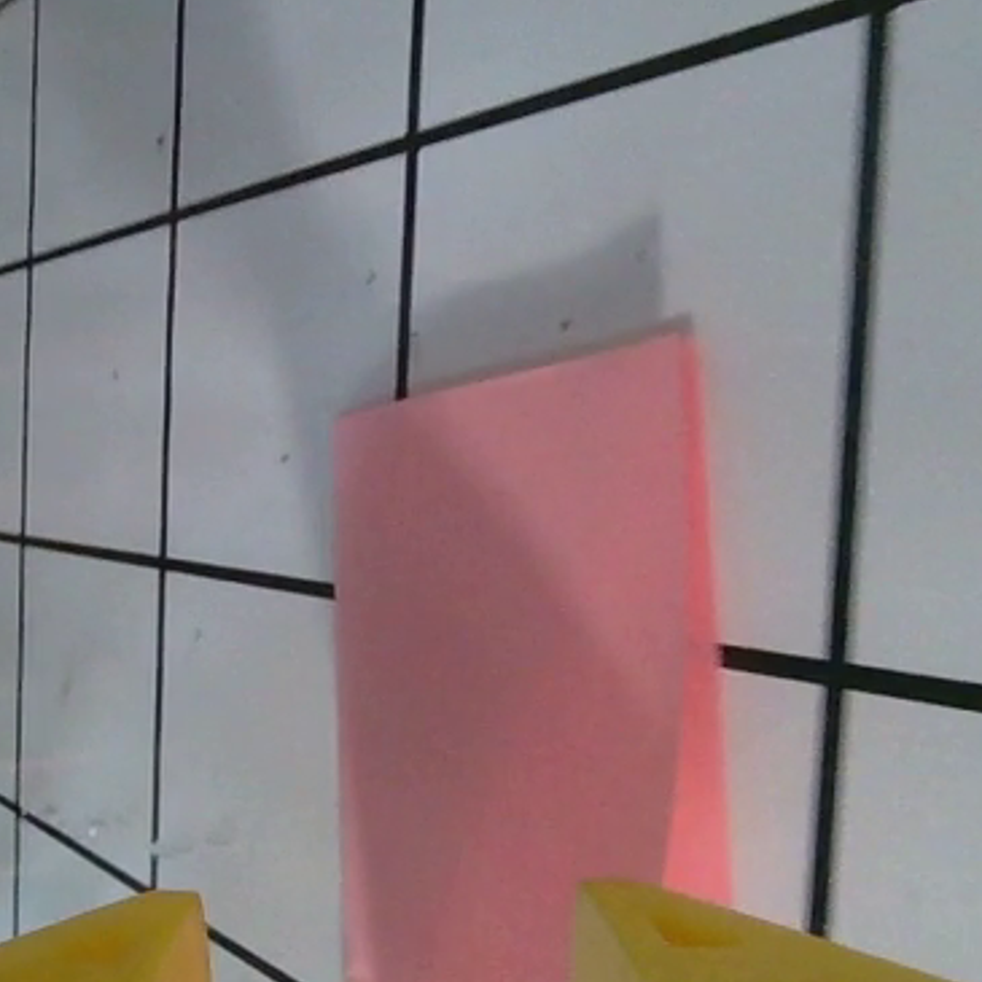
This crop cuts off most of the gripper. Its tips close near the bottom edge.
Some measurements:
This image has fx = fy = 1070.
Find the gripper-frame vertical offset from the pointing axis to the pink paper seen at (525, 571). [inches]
It's 0.9 inches down.
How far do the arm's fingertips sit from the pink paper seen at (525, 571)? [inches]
Looks like 4.8 inches.
